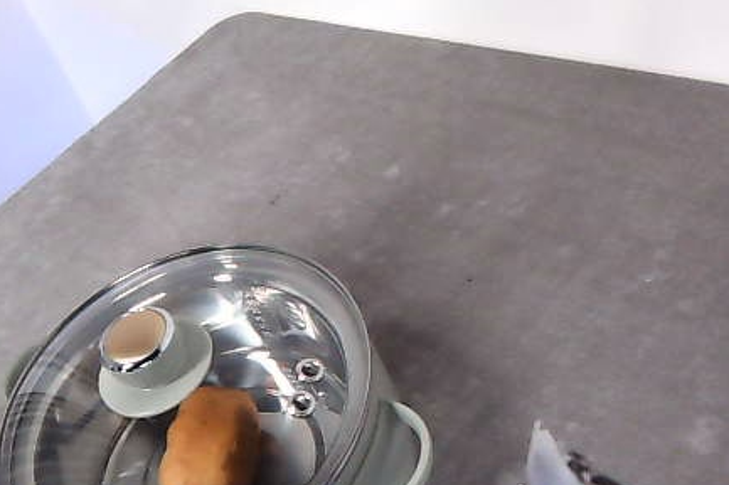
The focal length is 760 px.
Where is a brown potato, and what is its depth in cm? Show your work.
Position in the image: (211, 458)
Edge pixels: (167, 441), (256, 462)
Size in the image = sqrt((256 - 167)**2 + (462 - 441)**2) = 91 px
Physical size ~ 5.8 cm
Distance from the camera = focal length * physical size / size in the image = 760 * 5.8 / 91 = 48.4 cm
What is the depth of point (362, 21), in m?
0.934
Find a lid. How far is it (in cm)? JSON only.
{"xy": [255, 320], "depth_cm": 52.8}
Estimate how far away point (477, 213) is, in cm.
66.9
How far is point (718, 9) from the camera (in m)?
0.631
